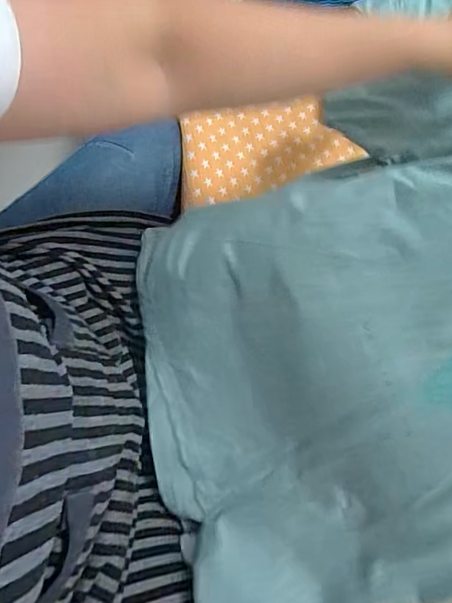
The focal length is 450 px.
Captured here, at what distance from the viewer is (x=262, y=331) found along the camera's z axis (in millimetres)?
509

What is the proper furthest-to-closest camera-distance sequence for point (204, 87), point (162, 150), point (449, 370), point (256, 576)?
point (162, 150), point (256, 576), point (449, 370), point (204, 87)

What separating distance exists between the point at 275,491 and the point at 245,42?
444 mm

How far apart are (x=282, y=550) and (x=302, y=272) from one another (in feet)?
0.878

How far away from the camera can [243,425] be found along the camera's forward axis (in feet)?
1.801

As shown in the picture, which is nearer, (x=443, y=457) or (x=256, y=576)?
(x=443, y=457)

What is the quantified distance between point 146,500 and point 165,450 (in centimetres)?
5.1

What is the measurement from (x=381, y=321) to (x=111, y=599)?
0.340 metres

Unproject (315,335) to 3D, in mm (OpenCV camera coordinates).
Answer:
(88, 25, 467)

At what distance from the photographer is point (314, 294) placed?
0.466 m

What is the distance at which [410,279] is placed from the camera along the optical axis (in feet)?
1.370

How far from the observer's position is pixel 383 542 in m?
0.477

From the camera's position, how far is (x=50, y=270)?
52.8 centimetres

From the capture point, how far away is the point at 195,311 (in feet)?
1.799

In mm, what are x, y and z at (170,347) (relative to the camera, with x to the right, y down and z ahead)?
(-64, 42, 574)

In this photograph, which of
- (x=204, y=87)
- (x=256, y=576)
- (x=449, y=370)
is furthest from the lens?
(x=256, y=576)

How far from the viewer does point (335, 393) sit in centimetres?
46.8

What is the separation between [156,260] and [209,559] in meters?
0.305

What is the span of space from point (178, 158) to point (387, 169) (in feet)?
1.081

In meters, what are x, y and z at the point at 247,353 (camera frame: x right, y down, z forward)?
(0.025, 0.045, 0.528)

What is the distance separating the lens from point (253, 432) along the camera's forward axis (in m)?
0.545

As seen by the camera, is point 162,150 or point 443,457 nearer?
point 443,457
